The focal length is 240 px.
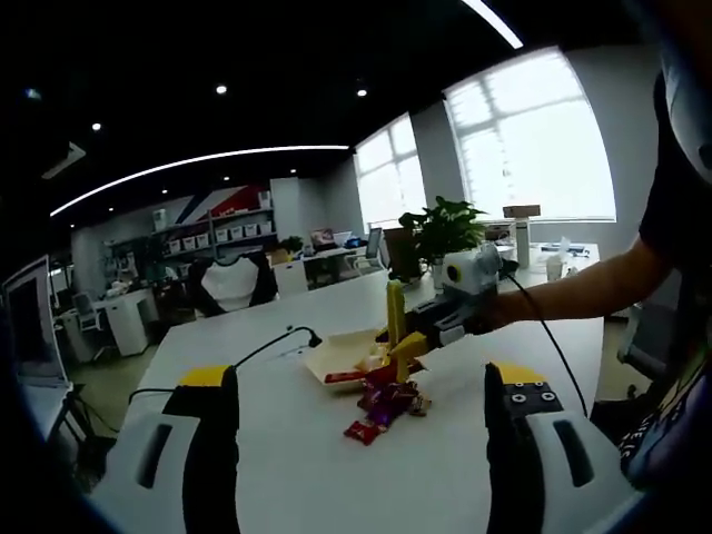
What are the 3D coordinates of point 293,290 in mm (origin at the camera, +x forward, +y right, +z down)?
(2783, -855, 327)

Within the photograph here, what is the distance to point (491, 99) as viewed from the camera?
1737mm

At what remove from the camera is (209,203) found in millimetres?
4131

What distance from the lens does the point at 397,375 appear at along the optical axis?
0.910 feet

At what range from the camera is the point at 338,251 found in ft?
10.341

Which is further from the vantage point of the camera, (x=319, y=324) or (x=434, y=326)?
(x=319, y=324)

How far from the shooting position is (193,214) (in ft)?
12.978

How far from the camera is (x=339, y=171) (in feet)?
15.187

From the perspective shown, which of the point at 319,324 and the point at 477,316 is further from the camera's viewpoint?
the point at 319,324

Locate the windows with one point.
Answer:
(532, 139)

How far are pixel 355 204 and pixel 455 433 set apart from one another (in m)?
4.402

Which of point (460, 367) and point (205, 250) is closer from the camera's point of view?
point (460, 367)

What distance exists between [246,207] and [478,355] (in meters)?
5.090

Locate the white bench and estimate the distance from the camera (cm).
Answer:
(324, 444), 24.9 cm

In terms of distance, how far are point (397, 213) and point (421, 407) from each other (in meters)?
3.392

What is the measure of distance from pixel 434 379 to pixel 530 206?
5.390 ft

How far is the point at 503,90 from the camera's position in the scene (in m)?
1.570

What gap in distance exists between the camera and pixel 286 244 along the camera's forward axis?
3107 mm

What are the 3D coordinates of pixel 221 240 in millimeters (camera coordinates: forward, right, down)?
(4051, -2806, -469)
